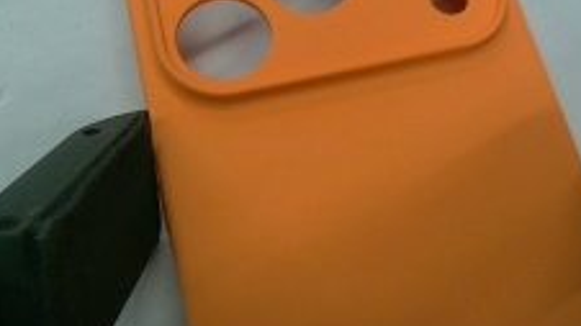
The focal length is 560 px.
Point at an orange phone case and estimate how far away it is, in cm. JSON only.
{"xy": [412, 309], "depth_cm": 9.1}
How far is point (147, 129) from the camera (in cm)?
9.0
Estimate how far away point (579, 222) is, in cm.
9.9
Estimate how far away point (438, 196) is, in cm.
9.7
